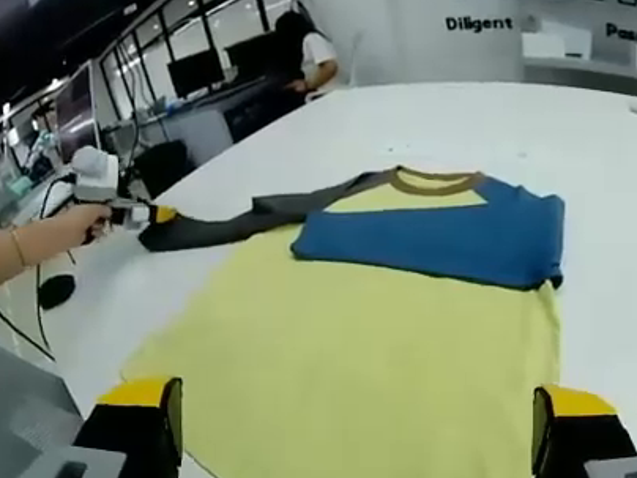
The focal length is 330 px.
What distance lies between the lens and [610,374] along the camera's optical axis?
15.2 cm

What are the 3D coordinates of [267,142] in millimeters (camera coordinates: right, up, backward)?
(-130, 237, -797)

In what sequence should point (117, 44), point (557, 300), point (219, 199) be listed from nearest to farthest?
point (557, 300)
point (219, 199)
point (117, 44)

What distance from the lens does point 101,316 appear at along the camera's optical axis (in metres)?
0.382

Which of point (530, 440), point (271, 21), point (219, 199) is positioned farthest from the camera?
point (271, 21)

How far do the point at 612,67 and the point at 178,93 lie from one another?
3.192 metres

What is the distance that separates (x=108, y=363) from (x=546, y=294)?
0.444 metres

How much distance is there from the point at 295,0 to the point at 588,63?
7.127 feet

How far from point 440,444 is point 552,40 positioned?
2144 mm

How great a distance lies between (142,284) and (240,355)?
23.0 centimetres

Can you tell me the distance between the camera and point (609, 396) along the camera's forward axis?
0.141m

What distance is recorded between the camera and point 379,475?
0.165 meters

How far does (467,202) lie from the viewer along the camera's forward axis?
0.364 metres

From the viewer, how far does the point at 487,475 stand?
0.141 m

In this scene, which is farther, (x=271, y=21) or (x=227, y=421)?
(x=271, y=21)

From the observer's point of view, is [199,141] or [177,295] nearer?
[177,295]

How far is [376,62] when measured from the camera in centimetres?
231.1

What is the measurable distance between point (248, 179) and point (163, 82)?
5203 mm

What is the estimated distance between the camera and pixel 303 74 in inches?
84.31

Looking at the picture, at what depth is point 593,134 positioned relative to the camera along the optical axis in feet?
1.441

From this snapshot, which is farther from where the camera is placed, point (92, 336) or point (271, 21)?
point (271, 21)

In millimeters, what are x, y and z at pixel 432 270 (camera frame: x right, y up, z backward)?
(104, -29, -291)

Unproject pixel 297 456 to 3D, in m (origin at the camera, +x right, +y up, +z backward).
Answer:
(-0.018, -0.146, -0.189)
